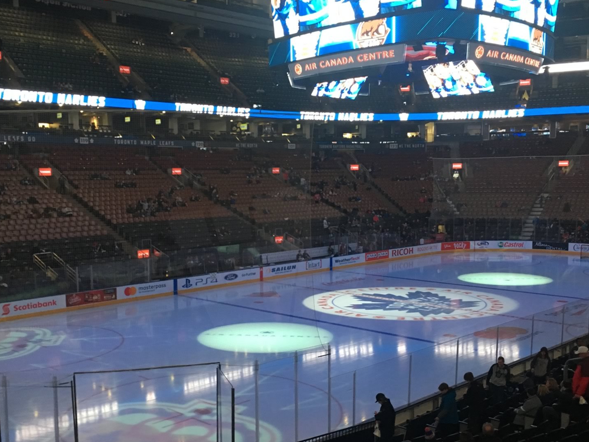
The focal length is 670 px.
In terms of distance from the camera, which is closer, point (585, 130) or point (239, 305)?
point (239, 305)

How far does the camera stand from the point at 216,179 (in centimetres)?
3045

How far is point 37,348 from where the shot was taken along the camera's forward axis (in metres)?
17.8

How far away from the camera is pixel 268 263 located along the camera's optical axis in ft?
101

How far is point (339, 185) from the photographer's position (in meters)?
40.5

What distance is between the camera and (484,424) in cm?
774

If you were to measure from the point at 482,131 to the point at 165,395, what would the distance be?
4544cm

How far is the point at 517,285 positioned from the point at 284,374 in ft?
64.8

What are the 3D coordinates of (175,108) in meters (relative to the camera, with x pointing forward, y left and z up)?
(35.09, 6.18, 5.85)

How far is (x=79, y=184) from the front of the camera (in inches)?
1093

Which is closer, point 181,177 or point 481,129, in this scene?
point 181,177

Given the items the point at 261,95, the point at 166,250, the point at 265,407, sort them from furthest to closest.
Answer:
the point at 261,95 → the point at 166,250 → the point at 265,407

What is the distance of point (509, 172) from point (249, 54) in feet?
62.6

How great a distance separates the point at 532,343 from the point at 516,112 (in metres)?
35.1

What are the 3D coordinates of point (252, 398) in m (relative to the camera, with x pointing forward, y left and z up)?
(10.31, 0.65, -2.76)

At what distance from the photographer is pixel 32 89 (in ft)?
95.8

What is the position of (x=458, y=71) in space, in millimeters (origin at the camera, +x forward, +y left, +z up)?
(21183, -5057, 4614)

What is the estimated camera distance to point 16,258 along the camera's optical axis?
22314 millimetres

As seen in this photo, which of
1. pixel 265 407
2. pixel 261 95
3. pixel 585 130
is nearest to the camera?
pixel 265 407

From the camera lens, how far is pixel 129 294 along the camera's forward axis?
25.5 metres

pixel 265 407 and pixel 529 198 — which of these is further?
pixel 529 198

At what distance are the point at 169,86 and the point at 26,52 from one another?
7.50 metres

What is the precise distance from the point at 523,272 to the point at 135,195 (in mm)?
18132
